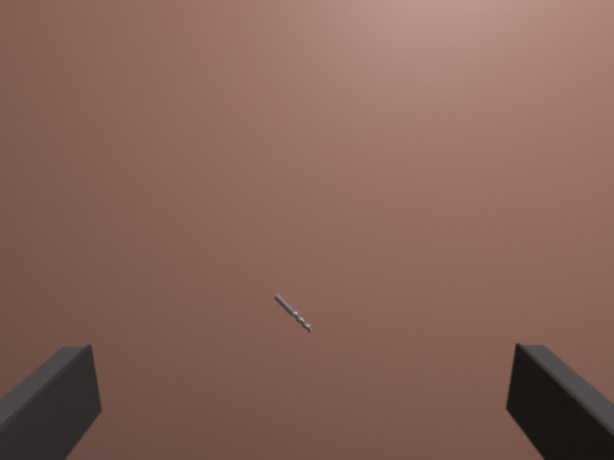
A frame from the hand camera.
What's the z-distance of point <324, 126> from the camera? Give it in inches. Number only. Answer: 14.4
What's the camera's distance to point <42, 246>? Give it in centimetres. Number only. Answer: 39.4
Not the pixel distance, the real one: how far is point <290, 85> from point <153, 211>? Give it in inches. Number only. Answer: 7.7
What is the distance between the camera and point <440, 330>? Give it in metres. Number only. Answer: 0.410
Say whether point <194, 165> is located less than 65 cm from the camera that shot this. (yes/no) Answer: Yes
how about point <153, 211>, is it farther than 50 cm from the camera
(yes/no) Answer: No
